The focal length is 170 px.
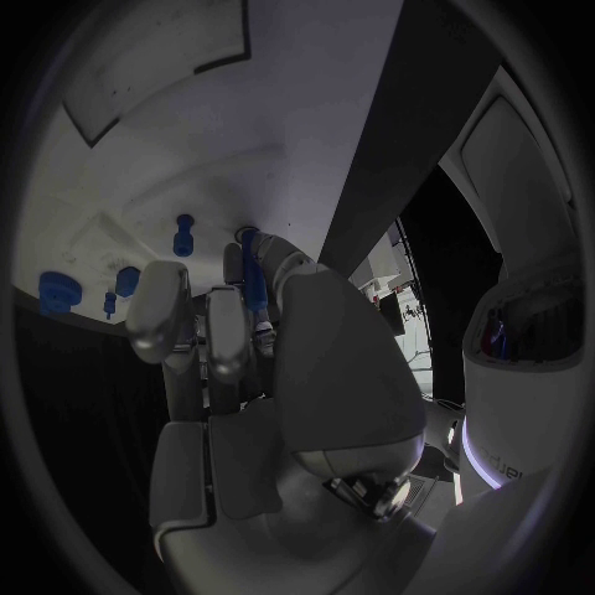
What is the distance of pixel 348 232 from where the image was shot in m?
0.192

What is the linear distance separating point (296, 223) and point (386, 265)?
5.637ft

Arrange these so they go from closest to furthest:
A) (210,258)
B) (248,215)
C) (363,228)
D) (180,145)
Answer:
(180,145)
(248,215)
(210,258)
(363,228)

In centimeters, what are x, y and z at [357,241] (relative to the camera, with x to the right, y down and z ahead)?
(9.0, -6.2, 21.9)

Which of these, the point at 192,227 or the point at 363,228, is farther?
the point at 363,228

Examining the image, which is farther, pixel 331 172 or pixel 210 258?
pixel 210 258

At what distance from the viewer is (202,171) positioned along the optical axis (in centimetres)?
7.4

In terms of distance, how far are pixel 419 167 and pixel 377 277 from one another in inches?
59.86

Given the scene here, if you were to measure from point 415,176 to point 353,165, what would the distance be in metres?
0.079

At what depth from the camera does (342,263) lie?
0.922 ft

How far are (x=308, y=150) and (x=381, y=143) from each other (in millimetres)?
54

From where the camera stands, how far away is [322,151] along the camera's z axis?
0.089m

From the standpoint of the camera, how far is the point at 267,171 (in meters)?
0.087

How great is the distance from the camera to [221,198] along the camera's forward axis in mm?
93

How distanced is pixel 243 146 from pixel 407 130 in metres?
0.111

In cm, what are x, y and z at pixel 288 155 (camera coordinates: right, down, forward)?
(-0.3, -6.6, 8.5)

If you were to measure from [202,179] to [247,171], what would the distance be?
2.6 cm

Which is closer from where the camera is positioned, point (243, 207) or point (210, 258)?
point (243, 207)

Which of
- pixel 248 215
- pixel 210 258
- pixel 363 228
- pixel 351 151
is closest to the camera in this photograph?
pixel 351 151

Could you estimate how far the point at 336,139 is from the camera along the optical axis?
83 mm

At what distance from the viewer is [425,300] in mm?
1011

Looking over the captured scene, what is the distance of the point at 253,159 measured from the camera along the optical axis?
0.257 ft

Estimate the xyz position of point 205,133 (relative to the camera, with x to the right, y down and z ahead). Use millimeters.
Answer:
(-43, -64, 61)
